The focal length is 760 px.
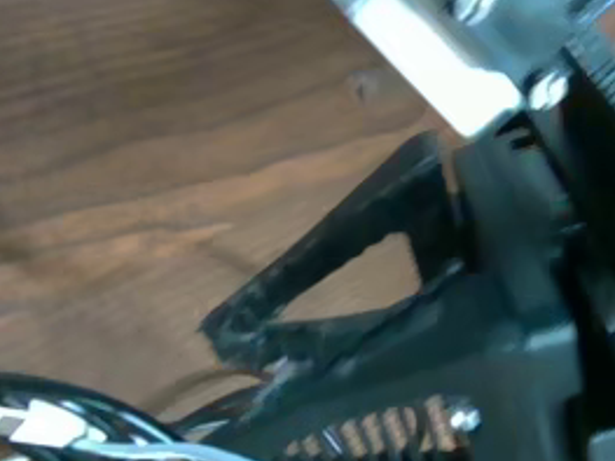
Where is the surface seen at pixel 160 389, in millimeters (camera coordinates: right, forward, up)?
(-64, 334, -70)

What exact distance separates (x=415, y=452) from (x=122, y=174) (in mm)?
224

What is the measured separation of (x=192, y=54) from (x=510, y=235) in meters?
0.26

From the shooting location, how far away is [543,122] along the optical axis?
171 mm

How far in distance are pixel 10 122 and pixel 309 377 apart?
22.4 cm

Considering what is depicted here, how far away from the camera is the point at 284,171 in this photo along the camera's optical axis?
388 mm

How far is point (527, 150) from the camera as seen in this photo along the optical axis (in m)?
0.17

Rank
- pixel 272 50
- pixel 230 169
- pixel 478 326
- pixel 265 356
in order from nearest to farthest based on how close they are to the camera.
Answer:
pixel 478 326 < pixel 265 356 < pixel 230 169 < pixel 272 50

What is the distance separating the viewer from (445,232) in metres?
0.19

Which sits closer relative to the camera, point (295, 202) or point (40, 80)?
point (40, 80)

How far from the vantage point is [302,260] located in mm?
195

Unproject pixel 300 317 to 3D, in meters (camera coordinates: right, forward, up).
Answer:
(-0.003, 0.376, -0.043)

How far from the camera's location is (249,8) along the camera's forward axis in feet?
1.31

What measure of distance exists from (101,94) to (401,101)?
165 millimetres

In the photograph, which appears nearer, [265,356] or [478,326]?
[478,326]

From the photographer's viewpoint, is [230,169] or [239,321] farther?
[230,169]

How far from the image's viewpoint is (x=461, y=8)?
0.12m

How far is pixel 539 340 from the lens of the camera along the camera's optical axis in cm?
13.1

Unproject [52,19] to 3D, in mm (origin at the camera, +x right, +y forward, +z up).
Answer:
(-110, 351, 91)

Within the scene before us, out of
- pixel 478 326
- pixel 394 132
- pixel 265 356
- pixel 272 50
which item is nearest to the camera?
pixel 478 326

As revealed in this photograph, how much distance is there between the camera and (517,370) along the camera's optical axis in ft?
0.43

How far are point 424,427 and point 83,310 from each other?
20.3cm
